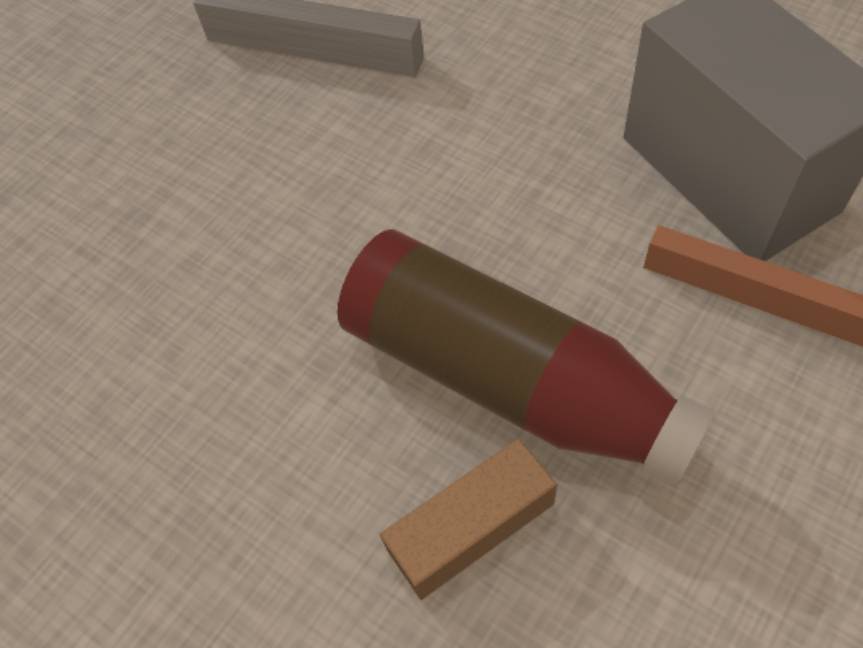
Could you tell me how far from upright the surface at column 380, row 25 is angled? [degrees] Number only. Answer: 89
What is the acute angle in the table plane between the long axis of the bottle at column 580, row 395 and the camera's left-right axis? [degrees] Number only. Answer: 34
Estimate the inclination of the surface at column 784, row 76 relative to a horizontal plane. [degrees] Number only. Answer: 0
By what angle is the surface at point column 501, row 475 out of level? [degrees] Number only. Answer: 0
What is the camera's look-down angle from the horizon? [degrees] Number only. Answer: 58
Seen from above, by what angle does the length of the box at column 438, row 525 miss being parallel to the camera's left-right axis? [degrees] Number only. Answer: 34
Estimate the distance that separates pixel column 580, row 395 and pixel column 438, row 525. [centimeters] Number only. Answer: 7
